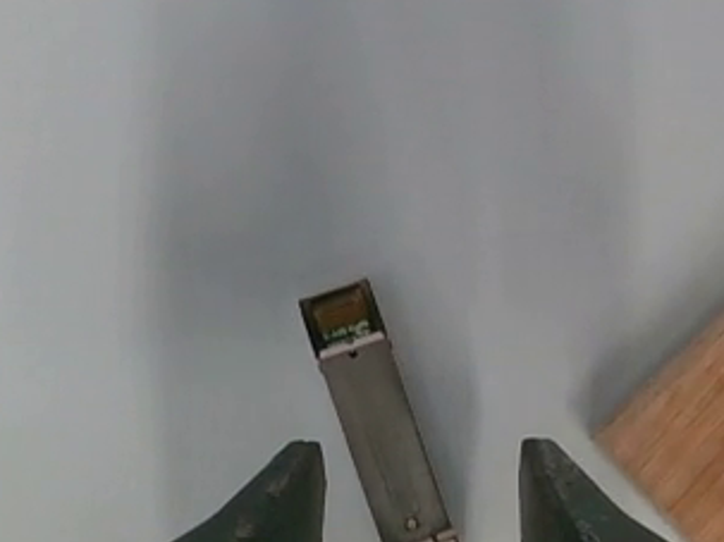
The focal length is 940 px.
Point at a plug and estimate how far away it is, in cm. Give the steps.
Location: (383, 440)
Edge pixels: (350, 447), (416, 425)
Span in the image = √((416 − 350)² + (447 − 425)²) = 70 px
Physical span ≈ 1.2 cm
Distance from the camera = focal length × physical span ÷ span in the image = 940 × 1.2 ÷ 70 = 16.1 cm
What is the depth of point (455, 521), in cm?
17.2
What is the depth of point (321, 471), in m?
0.141
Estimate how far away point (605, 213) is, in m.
0.169
